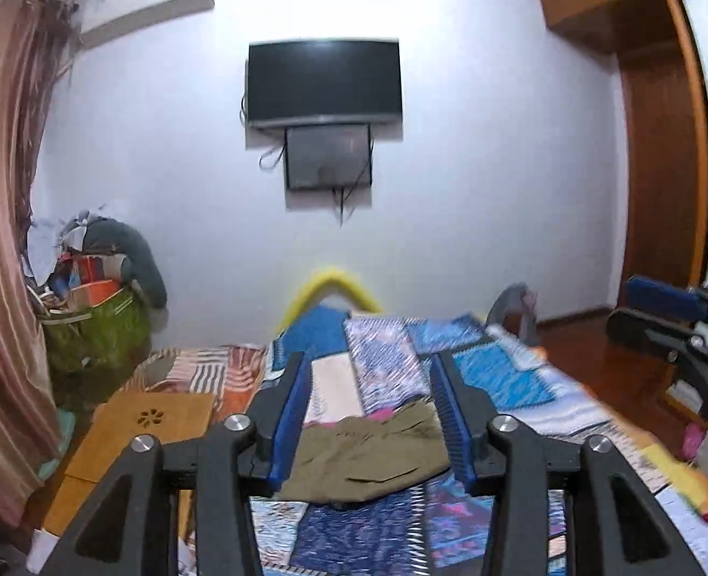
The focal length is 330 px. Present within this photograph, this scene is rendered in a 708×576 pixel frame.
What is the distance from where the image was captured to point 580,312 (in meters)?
2.004

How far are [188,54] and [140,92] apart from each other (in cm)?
31.3

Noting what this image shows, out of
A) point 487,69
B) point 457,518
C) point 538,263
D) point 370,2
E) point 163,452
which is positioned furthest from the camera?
point 538,263

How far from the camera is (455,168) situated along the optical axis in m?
1.559

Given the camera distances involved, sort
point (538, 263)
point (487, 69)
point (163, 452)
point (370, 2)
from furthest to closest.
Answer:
point (538, 263) → point (487, 69) → point (370, 2) → point (163, 452)

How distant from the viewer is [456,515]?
0.346 meters

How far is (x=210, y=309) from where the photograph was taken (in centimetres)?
159.1

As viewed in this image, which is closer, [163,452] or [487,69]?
[163,452]

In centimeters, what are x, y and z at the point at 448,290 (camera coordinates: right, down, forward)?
(51.4, 1.8, 175.9)

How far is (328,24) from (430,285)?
58.00 inches

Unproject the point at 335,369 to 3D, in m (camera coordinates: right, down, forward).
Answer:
(-0.044, 0.194, 0.780)

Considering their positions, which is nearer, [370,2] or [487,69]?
[370,2]

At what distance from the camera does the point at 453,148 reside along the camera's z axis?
1.526 meters

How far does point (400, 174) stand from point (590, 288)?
165.1 cm

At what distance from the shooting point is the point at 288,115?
1323mm

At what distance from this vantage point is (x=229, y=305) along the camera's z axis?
5.246 feet

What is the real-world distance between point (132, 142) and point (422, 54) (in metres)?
1.541

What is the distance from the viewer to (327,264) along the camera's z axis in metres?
1.615

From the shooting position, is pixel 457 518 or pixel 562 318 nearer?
pixel 457 518

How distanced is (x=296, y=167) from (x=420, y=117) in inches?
25.98

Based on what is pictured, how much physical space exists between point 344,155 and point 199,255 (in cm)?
84.8

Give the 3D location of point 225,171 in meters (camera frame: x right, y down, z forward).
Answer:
(-0.613, -0.544, 1.417)

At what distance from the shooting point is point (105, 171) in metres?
1.292
